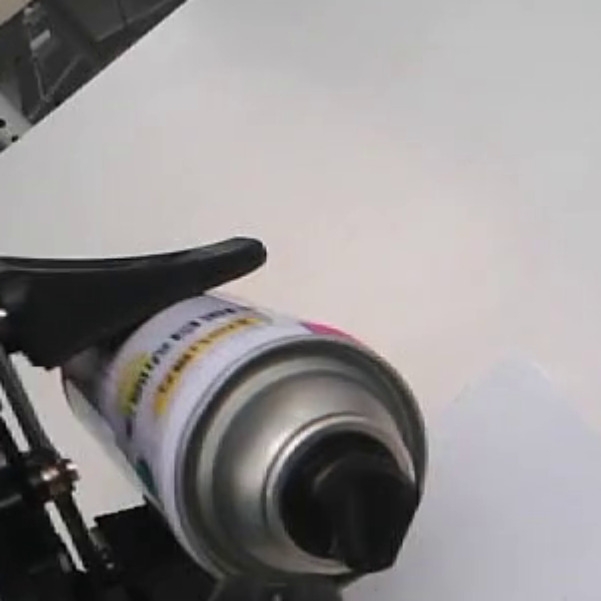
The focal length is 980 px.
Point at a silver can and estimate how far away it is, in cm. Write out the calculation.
Location: (225, 383)
Opposite edges: (162, 516), (374, 350)
Apparent size = √((374 − 162)² + (516 − 350)²) = 269 px
Real size ≈ 5.9 cm
Distance from the camera = focal length × real size / apparent size = 980 × 5.9 / 269 = 21.5 cm
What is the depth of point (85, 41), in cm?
294.6
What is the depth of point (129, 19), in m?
2.822
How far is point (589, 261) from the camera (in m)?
0.413
